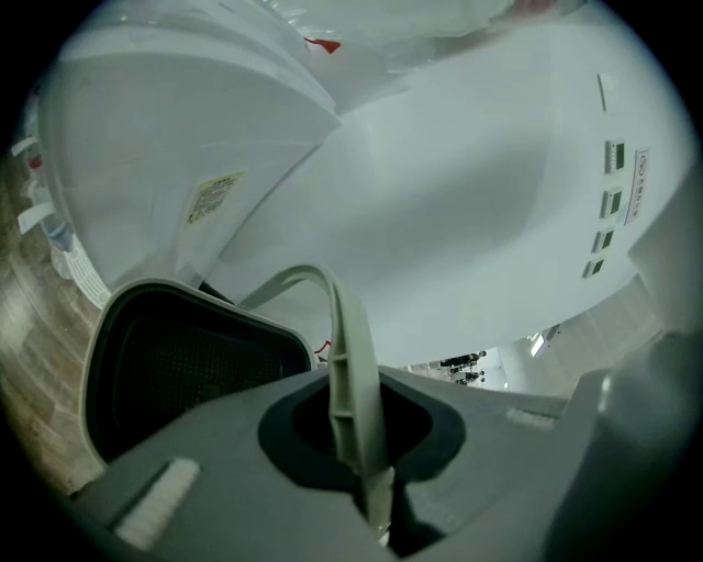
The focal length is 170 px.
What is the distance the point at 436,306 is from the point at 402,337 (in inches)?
8.79

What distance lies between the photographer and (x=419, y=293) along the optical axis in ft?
1.416

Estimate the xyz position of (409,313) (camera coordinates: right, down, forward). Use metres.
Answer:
(0.174, 0.099, 0.500)

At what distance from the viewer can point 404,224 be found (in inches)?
11.83

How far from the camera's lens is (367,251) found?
0.357m

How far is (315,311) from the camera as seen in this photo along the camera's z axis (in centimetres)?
54.7

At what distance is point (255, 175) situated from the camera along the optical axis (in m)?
0.167

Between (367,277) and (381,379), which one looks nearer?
(381,379)

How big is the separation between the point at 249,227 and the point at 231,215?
119 millimetres

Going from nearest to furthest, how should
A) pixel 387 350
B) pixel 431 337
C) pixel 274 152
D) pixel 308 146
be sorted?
pixel 274 152 → pixel 308 146 → pixel 431 337 → pixel 387 350

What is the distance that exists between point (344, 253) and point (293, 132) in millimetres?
254

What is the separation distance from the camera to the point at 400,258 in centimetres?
35.8

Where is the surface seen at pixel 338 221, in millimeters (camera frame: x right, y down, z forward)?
(-29, -120, 312)

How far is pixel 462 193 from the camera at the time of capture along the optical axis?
9.45 inches

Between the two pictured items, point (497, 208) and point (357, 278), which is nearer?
point (497, 208)

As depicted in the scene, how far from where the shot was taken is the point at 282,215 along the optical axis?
31.2cm

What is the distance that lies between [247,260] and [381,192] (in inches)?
15.26
